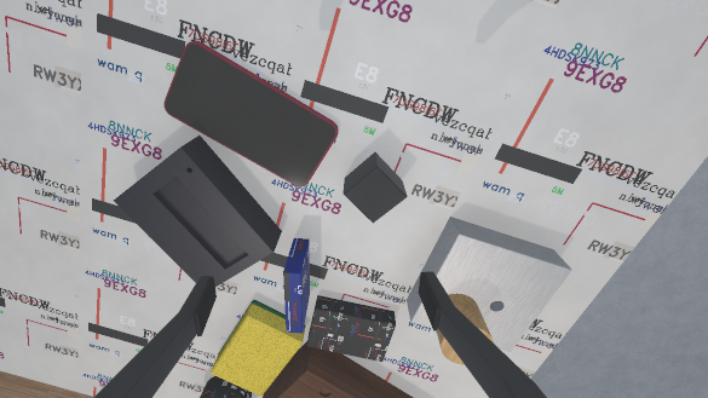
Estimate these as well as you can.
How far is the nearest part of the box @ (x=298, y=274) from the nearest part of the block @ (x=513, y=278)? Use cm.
10.9

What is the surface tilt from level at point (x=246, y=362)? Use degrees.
0

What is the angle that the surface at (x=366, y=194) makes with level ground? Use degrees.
0

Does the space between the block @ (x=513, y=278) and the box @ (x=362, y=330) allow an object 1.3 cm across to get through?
yes

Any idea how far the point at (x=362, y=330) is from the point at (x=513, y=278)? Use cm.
16.6

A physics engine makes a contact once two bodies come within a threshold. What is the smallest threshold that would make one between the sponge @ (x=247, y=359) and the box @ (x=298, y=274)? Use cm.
3.5

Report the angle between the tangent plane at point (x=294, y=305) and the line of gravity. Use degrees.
89

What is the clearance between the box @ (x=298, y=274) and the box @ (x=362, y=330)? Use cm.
0.9

